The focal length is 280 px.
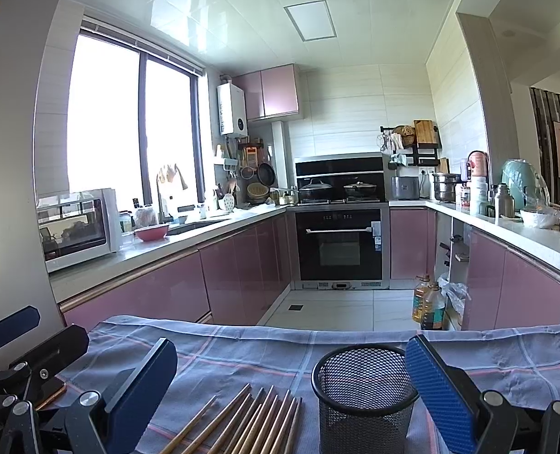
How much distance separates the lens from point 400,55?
2.238 m

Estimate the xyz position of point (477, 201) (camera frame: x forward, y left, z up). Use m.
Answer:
(1.220, -1.038, 0.172)

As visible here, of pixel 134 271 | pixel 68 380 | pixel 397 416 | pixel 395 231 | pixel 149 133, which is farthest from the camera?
pixel 395 231

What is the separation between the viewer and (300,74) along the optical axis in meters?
2.773

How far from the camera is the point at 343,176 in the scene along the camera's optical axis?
2.614 m

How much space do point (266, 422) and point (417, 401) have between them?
0.165 m

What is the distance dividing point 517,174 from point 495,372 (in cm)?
145.1

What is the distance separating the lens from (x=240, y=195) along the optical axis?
8.980 feet

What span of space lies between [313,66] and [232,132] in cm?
114.0

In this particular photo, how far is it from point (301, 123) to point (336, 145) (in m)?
0.449

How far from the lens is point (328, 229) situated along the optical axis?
2.397 metres

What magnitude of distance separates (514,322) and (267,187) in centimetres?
255.1

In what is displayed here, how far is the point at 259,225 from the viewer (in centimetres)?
195.4

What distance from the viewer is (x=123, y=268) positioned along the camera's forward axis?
77.7cm

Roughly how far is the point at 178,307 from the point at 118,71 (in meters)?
1.607

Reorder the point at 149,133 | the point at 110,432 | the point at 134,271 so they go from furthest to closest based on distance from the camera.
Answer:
the point at 149,133 > the point at 134,271 > the point at 110,432

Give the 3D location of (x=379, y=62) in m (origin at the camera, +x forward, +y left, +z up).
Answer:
(2.452, -1.002, 1.767)

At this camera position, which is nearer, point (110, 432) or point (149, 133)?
point (110, 432)

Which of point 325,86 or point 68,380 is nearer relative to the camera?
point 68,380

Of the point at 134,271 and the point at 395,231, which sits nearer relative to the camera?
the point at 134,271

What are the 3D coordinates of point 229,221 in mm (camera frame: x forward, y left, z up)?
(1639, 294, 34)

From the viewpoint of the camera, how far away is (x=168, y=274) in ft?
3.225

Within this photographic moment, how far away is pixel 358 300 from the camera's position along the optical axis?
2180 mm
